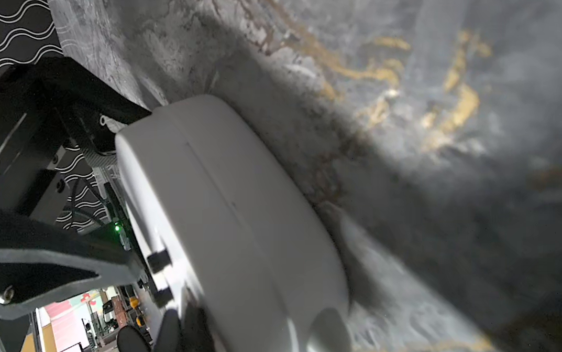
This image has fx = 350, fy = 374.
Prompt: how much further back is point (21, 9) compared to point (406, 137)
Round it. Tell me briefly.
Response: That's about 43 cm.

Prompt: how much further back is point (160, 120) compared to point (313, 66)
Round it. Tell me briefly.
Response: That's about 2 cm.

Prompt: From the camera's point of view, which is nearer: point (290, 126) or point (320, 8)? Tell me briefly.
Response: Point (320, 8) is nearer.

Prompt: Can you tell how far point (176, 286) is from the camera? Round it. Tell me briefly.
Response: It's about 11 cm away.

